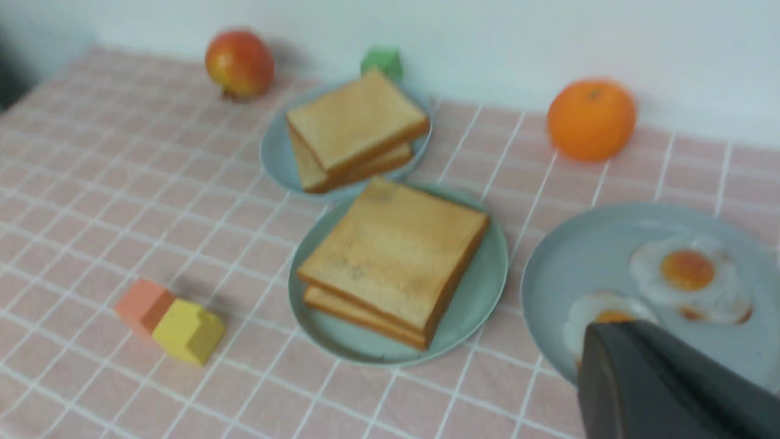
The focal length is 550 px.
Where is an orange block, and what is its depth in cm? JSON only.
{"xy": [142, 306], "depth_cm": 45.6}
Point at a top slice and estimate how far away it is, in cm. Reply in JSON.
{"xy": [364, 117], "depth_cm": 56.2}
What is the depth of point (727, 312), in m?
0.394
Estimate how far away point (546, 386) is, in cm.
39.1
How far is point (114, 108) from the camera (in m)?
0.728
